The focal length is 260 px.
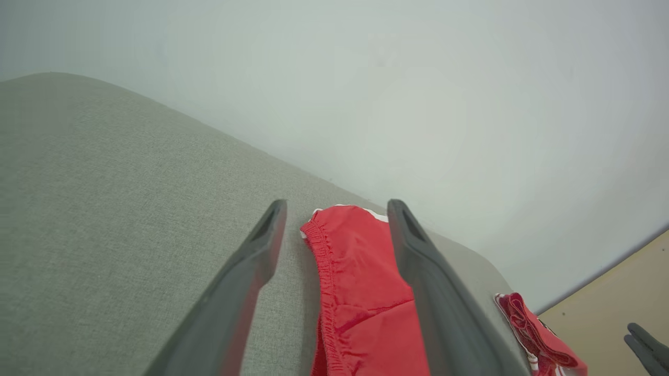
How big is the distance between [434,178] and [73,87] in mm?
766

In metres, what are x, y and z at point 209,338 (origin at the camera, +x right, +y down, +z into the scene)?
(-0.027, 0.035, 0.054)

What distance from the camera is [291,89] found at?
0.554m

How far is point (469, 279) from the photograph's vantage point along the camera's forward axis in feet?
1.671

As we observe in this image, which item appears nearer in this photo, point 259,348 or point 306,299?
point 259,348

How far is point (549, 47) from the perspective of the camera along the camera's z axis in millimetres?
567

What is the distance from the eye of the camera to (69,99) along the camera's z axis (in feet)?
0.998

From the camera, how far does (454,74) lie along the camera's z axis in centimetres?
57.7

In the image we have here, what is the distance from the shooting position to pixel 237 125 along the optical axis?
0.585m

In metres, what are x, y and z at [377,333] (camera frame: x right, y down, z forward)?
(0.041, 0.146, 0.239)

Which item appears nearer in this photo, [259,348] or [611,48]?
[259,348]

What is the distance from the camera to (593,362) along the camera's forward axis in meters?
0.850

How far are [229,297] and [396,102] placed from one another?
60.0 cm

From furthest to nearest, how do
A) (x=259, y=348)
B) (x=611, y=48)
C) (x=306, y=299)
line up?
1. (x=611, y=48)
2. (x=306, y=299)
3. (x=259, y=348)

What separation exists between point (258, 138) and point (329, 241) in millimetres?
405

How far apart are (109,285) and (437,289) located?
8.90 inches

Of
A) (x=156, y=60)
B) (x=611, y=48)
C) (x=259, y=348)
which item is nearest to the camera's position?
(x=259, y=348)

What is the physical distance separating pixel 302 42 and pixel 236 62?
143 mm

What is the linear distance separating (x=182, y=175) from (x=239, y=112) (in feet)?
1.033

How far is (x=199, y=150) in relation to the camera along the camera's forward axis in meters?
0.351

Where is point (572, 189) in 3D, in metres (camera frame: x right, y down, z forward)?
(0.787, 0.030, 0.807)

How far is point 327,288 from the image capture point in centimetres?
24.5

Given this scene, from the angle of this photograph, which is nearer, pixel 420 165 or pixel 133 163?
pixel 133 163
